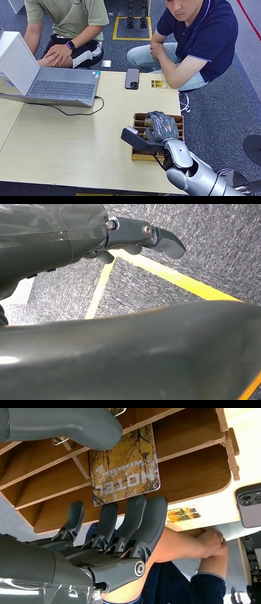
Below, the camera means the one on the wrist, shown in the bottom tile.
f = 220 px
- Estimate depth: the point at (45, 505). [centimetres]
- 22.0 centimetres.
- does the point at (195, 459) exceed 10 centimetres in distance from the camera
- Yep.
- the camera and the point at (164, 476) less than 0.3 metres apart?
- Yep.
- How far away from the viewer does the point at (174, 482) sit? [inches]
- 6.2 inches.
